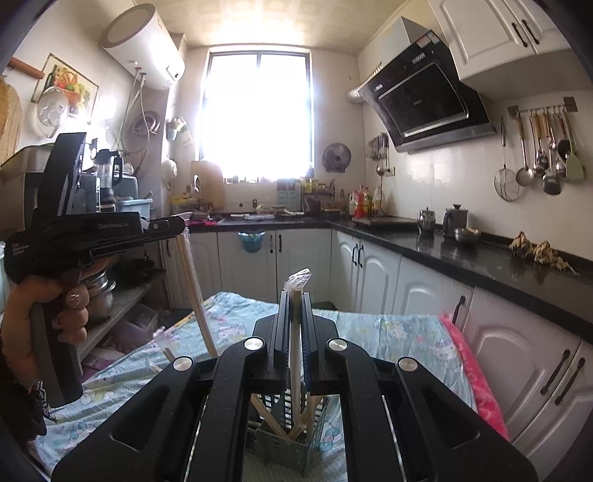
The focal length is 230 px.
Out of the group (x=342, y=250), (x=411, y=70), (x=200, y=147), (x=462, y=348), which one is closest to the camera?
(x=462, y=348)

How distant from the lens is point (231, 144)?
6.585 feet

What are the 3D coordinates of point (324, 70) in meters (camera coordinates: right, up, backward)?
(0.326, 1.912, -1.971)

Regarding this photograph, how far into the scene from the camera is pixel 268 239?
5.236ft

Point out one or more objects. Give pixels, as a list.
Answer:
- grey utensil basket (285, 451)

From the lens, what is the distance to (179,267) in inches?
59.95

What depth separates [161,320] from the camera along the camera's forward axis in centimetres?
122.5

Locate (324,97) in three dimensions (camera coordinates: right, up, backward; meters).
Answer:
(0.309, 1.536, -2.025)

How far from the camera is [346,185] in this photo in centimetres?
215.4

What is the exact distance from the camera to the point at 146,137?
1410mm

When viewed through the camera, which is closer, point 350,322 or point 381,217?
point 350,322

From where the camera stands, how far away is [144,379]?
33.8 centimetres

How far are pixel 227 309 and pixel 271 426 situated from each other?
517mm

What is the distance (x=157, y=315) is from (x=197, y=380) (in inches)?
56.49

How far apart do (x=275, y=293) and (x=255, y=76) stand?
7.273 ft

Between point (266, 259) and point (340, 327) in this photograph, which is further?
point (266, 259)

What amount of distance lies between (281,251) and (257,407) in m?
1.434

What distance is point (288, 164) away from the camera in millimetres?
2126
